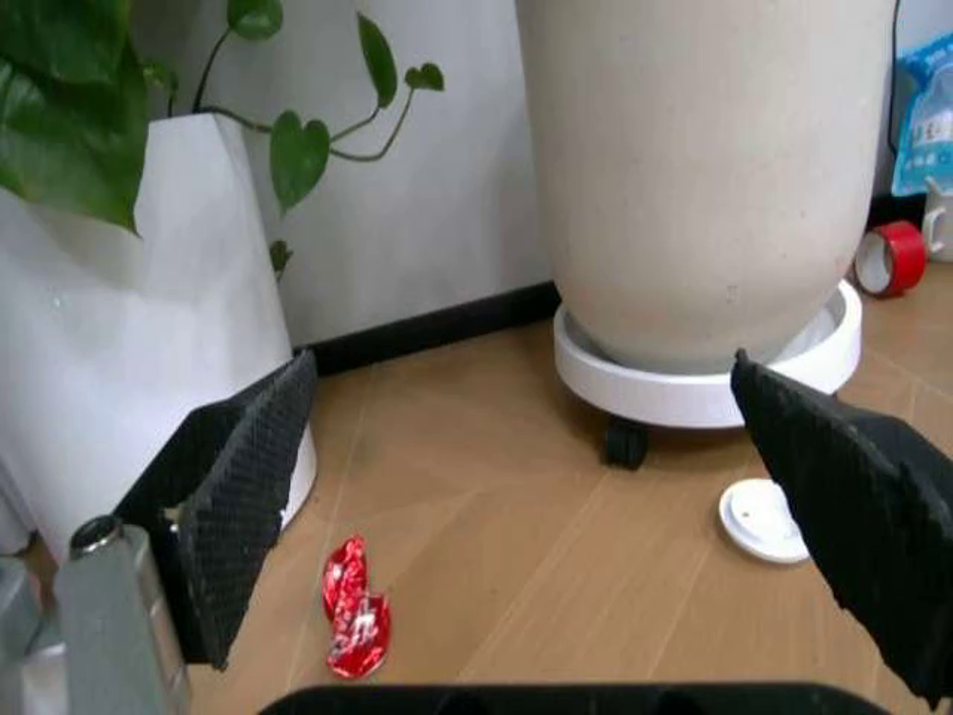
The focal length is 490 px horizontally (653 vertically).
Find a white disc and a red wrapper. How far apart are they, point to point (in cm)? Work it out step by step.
White disc: pixel (752, 507), depth ≈ 51.0 cm
Red wrapper: pixel (359, 614), depth ≈ 49.2 cm
Gap in the image plane ≈ 42.0 cm
Depth gap = 51.0 − 49.2 = 1.8 cm
Distance = √(gap in the image plane² + depth gap²) = √(42.0² + 1.8²) = 42.0 cm
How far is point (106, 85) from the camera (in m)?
0.387
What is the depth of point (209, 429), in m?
0.091
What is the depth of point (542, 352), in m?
0.923
